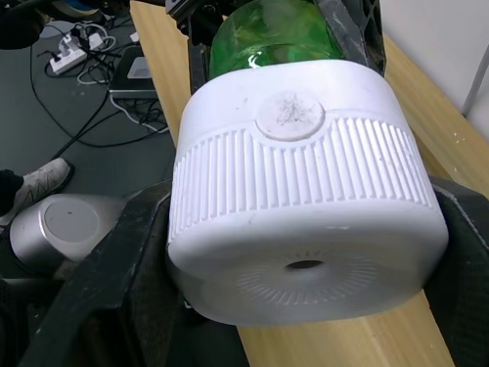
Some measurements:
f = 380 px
- Along the viewing direction, how far away is the small white rounded plastic heater at pixel 307,219 (m)? Format: JSON
- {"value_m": 0.060}
- Along the viewing direction, how far away is the green liquid bottle at pixel 268,29 (m)? Format: JSON
- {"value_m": 0.105}
- how wide would u say the small white rounded plastic heater at pixel 307,219 is
Give it in m. Format: JSON
- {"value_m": 0.047}
